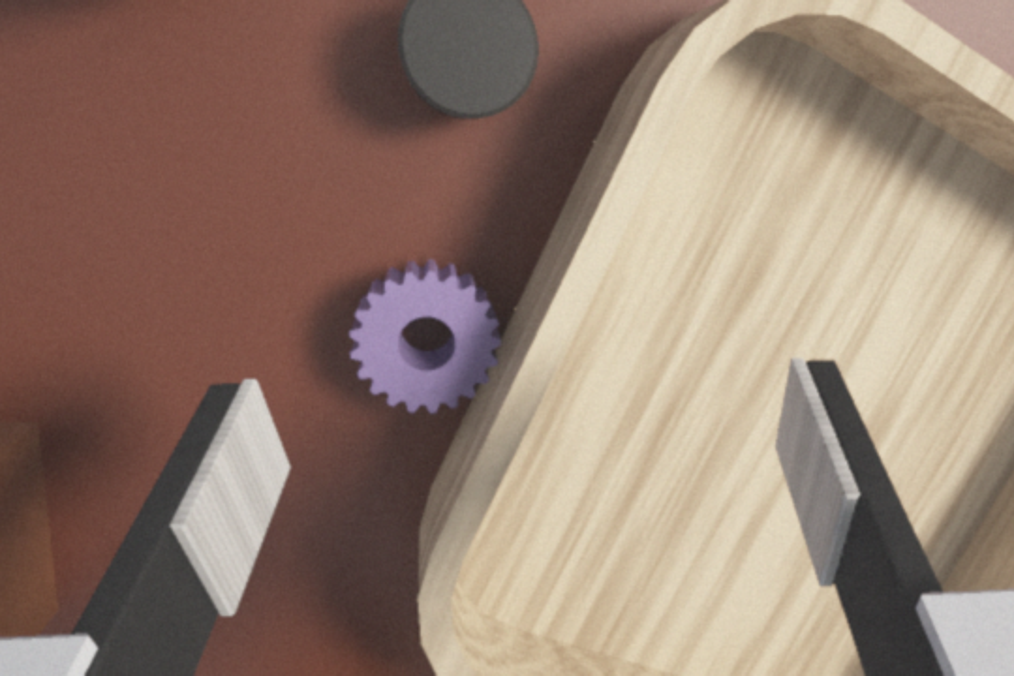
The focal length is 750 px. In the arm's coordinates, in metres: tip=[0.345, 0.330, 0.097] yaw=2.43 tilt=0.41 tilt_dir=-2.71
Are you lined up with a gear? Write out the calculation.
Gear: at (415, 365)
Spot straight below the gripper: (501, 331)
Gap right in the picture ≈ -0.023 m
Gap up in the picture ≈ -0.003 m
Picture right, in the arm's axes = (cos(yaw), sin(yaw)) = (cos(2.43), sin(2.43)) = (-0.757, 0.653)
Picture up, in the arm's axes = (-sin(yaw), cos(yaw)) = (-0.653, -0.757)
Move = gap right · picture right + gap up · picture up = -0.023 · (-0.757, 0.653) + (-0.003) · (-0.653, -0.757) = (0.019, -0.013) m
Goal = tip + move = (0.345, 0.330) + (0.019, -0.013) = (0.364, 0.317) m
Distance to move = √(0.019² + (-0.013)²) = 0.023 m
Lined up (within 0.02 m)? 0.023 ≥ 0.02, so no
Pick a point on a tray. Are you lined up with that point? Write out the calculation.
Tray: at (761, 254)
Spot straight below the gripper: (501, 331)
Gap right in the picture ≈ 0.074 m
Gap up in the picture ≈ 0.016 m
Picture right, in the arm's axes = (cos(yaw), sin(yaw)) = (cos(2.43), sin(2.43)) = (-0.757, 0.653)
Picture up, in the arm's axes = (-sin(yaw), cos(yaw)) = (-0.653, -0.757)
Move = gap right · picture right + gap up · picture up = 0.074 · (-0.757, 0.653) + 0.016 · (-0.653, -0.757) = (-0.066, 0.036) m
Goal = tip + move = (0.345, 0.330) + (-0.066, 0.036) = (0.279, 0.366) m
Distance to move = √((-0.066)² + 0.036²) = 0.075 m
Lined up (within 0.02 m)? 0.075 ≥ 0.02, so no
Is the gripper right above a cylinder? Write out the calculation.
Cylinder: at (468, 55)
Spot straight below the gripper: (501, 331)
Gap right in the picture ≈ -0.005 m
Gap up in the picture ≈ 0.068 m
Picture right, in the arm's axes = (cos(yaw), sin(yaw)) = (cos(2.43), sin(2.43)) = (-0.757, 0.653)
Picture up, in the arm's axes = (-sin(yaw), cos(yaw)) = (-0.653, -0.757)
Move = gap right · picture right + gap up · picture up = -0.005 · (-0.757, 0.653) + 0.068 · (-0.653, -0.757) = (-0.041, -0.055) m
Goal = tip + move = (0.345, 0.330) + (-0.041, -0.055) = (0.304, 0.275) m
Distance to move = √((-0.041)² + (-0.055)²) = 0.069 m
Lined up (within 0.02 m)? 0.069 ≥ 0.02, so no
